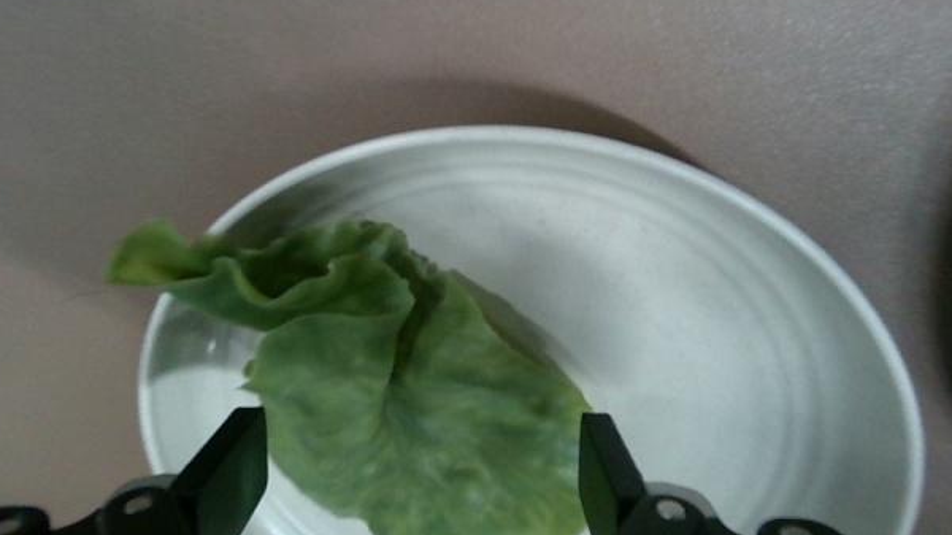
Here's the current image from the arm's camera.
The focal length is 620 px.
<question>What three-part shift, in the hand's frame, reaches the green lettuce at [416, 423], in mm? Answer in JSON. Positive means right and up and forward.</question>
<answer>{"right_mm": -2, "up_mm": 5, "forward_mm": 5}</answer>
